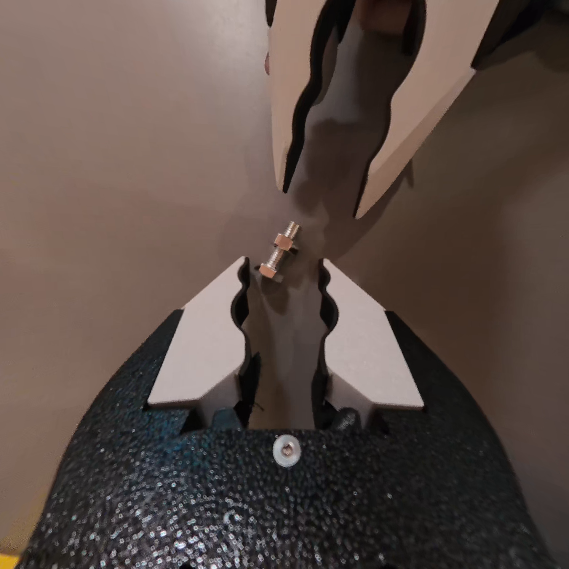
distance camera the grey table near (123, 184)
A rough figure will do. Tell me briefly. The grey table near (123, 184) is at a depth of 17cm.
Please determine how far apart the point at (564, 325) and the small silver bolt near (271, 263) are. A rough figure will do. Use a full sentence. The estimated distance from the small silver bolt near (271, 263) to the point at (564, 325) is 18cm.
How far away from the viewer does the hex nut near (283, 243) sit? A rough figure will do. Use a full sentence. From the lens, the hex nut near (283, 243) is about 14cm away.
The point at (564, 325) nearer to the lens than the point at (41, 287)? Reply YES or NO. YES
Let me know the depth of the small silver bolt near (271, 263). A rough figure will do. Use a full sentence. The small silver bolt near (271, 263) is at a depth of 15cm.
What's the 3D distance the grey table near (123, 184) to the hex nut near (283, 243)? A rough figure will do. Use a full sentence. The Euclidean distance from the grey table near (123, 184) to the hex nut near (283, 243) measures 13cm.
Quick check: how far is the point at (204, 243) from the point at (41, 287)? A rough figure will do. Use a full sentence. The point at (41, 287) lies at a distance from the point at (204, 243) of about 12cm.
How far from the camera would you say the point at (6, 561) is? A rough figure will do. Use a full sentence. The distance between the camera and the point at (6, 561) comes out to 16cm.
